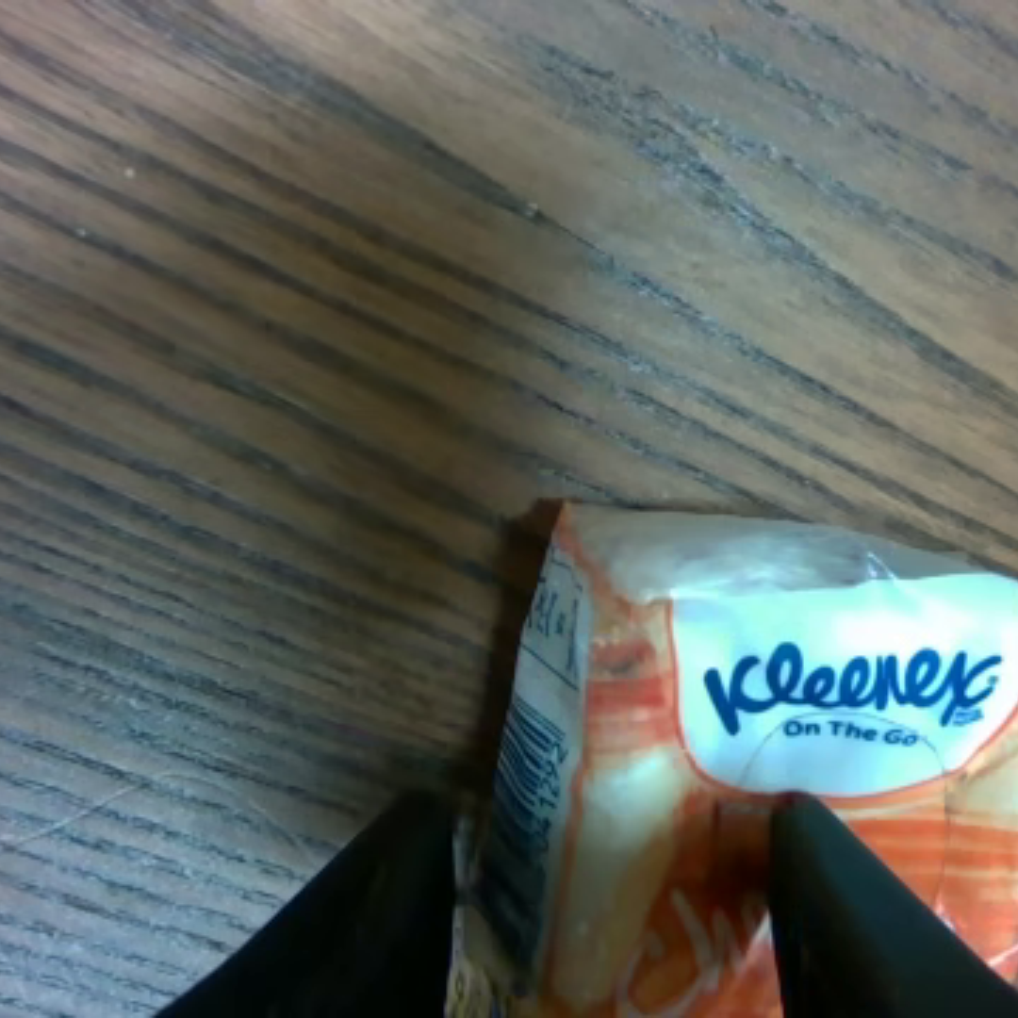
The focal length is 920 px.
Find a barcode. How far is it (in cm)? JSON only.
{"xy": [510, 886], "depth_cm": 8.8}
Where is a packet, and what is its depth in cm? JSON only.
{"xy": [762, 660], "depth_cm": 8.3}
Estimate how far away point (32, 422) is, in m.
0.09
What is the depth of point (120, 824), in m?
0.10
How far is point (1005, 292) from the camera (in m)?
0.10
